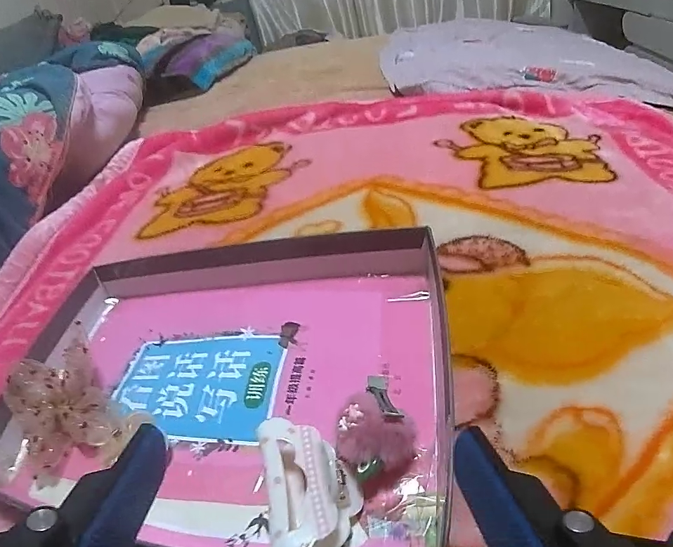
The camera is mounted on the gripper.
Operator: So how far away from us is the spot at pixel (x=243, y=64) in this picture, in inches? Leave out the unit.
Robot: 54.8
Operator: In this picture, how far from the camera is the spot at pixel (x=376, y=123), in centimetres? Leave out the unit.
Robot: 58.8
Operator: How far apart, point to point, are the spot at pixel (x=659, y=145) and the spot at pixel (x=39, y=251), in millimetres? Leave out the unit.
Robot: 837
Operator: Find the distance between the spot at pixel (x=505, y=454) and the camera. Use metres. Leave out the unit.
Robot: 0.195
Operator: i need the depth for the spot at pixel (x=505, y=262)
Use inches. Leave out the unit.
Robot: 12.3
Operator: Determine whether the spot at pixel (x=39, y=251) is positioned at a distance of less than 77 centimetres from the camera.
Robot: Yes
